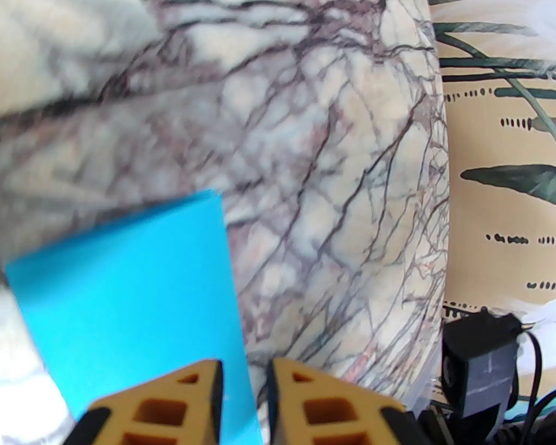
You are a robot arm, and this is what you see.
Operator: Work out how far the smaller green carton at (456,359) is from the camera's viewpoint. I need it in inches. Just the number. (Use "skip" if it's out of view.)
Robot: skip
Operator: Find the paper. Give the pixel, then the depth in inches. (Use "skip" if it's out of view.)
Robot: (131,295), 5.0 inches
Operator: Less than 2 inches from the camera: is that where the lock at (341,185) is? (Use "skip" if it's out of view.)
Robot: skip
